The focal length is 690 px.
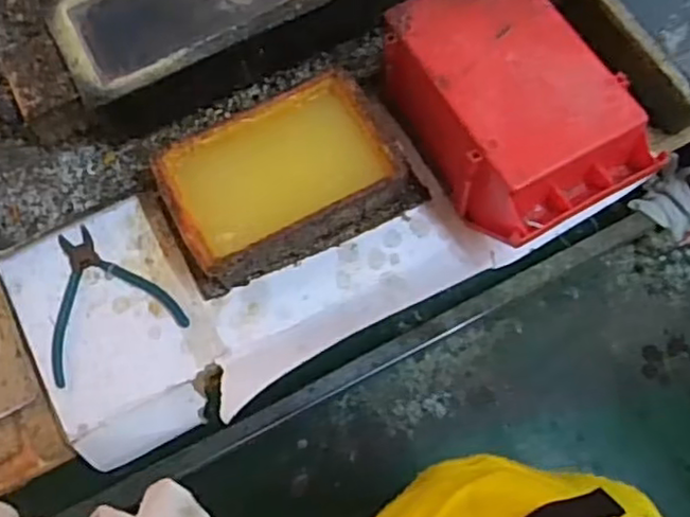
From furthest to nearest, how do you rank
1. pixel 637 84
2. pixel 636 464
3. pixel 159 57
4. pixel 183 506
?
pixel 636 464
pixel 637 84
pixel 159 57
pixel 183 506

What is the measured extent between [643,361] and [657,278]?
0.200m

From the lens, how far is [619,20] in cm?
66.6

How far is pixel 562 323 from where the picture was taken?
1.505m

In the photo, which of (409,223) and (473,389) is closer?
(409,223)

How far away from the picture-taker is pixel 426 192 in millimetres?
669

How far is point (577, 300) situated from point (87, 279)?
1152 mm

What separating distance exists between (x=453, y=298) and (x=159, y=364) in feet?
3.013

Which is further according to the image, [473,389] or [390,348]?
[473,389]

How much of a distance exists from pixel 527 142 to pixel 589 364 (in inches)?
41.85

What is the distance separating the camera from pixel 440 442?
142.1cm

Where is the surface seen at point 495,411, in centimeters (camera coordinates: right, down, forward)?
(31.9, 32.3, 144.6)

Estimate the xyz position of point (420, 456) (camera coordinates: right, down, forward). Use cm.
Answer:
(15.7, 40.7, 141.4)

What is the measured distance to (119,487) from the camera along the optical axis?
49.94 inches

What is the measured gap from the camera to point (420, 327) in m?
1.323

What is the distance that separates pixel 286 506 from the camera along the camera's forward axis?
1376 millimetres

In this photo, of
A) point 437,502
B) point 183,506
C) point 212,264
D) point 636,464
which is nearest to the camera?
point 183,506

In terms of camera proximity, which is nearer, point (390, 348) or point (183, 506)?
point (183, 506)

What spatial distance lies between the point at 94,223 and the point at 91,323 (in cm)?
10.2

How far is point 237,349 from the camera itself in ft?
2.068

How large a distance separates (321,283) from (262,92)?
22.1 cm

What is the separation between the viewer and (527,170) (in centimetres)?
54.7

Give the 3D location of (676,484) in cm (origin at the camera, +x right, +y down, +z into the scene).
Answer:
(68.3, 46.5, 140.0)
